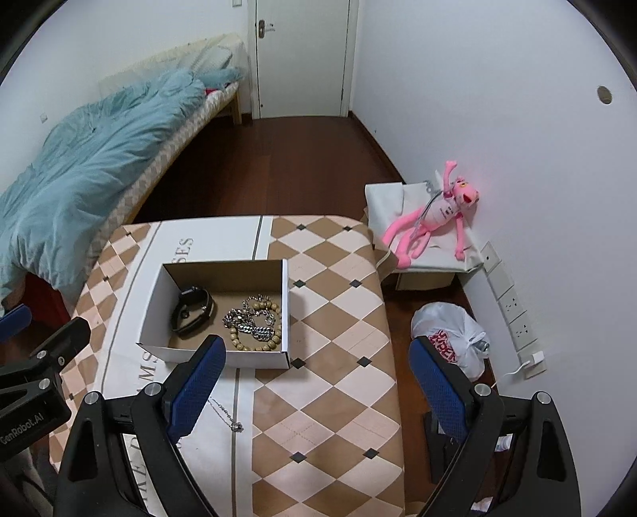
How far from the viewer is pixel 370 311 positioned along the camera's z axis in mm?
344

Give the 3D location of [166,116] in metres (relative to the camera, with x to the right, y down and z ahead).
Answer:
(-0.588, -0.604, 0.685)

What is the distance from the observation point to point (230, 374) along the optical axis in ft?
0.92

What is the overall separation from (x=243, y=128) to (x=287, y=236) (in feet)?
6.48

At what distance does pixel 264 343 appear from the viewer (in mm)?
309

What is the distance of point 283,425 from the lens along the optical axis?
246 millimetres

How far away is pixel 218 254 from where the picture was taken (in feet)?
1.31

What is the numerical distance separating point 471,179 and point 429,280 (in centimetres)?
39.8

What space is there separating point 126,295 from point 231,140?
5.830 feet

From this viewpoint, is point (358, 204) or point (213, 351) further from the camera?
point (358, 204)

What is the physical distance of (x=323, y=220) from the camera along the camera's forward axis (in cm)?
45.6

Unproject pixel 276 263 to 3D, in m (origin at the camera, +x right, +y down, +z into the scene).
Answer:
(-0.051, -0.009, 0.310)

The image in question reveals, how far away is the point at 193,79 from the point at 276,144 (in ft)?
2.65

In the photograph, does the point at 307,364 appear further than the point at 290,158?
No

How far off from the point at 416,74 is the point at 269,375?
133.5 centimetres

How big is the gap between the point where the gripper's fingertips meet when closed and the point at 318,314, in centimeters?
21.2

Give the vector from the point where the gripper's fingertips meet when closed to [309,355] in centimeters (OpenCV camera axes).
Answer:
(-1.0, 7.3, 17.4)

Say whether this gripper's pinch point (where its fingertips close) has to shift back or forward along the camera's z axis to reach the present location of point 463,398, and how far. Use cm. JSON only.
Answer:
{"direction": "back", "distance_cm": 6.7}

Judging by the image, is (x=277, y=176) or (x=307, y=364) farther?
(x=277, y=176)

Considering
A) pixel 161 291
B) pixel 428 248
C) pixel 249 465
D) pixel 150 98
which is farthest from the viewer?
pixel 150 98

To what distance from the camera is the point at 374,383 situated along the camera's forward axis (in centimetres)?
28.0

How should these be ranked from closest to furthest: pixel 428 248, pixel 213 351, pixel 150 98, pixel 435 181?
pixel 213 351, pixel 428 248, pixel 435 181, pixel 150 98

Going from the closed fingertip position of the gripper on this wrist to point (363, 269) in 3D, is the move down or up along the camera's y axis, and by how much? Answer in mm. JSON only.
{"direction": "up", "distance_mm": 39}

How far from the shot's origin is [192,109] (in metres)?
0.91

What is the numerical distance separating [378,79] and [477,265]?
1431 mm

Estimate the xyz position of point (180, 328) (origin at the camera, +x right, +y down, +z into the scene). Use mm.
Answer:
(-186, 79, 292)

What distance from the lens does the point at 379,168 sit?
57.95 inches
